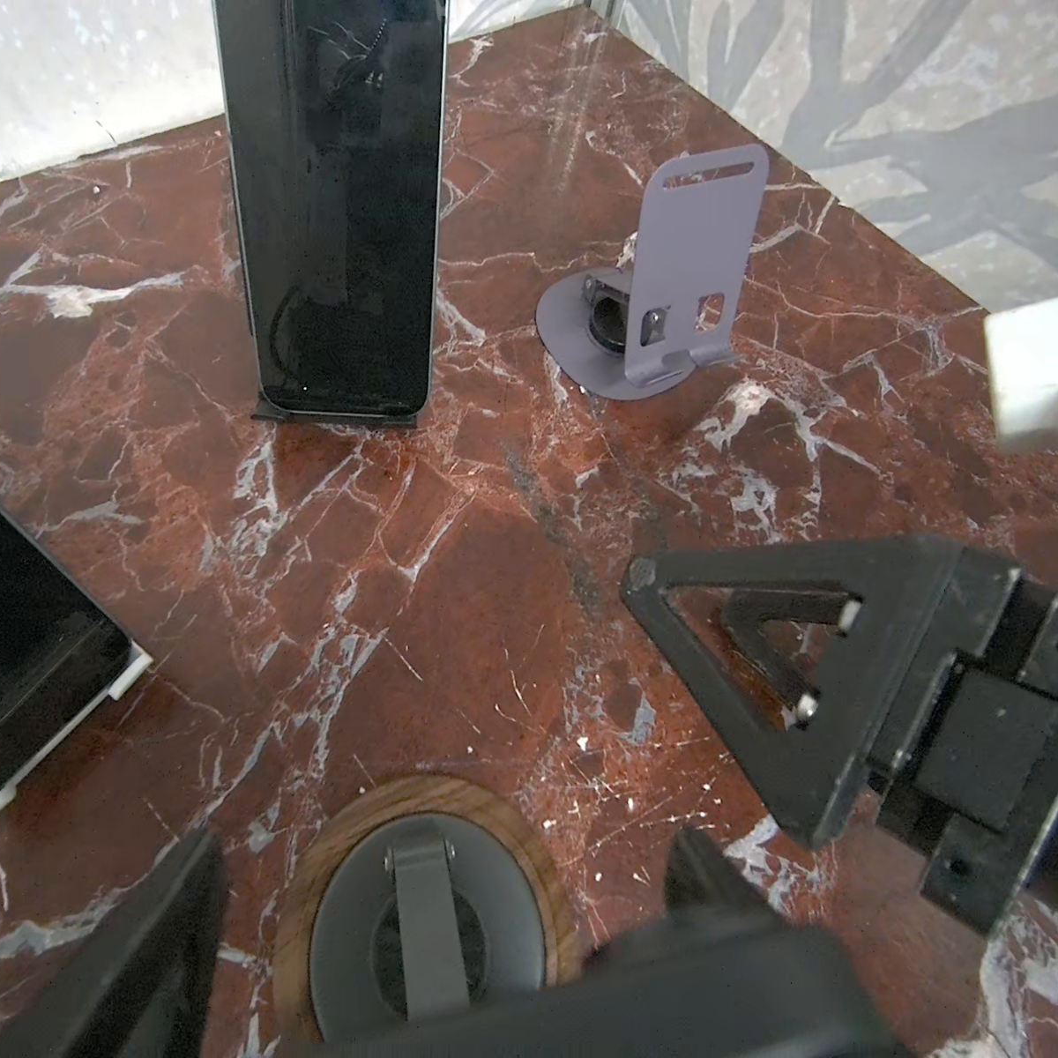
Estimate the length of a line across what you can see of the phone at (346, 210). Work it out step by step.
Real size ≈ 7.1 cm
Endpoints: (236, 210), (437, 210)
Apparent size = 437 - 236 = 201 px
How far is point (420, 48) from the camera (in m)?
0.186
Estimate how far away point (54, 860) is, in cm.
19.3
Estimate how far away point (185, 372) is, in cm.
28.3
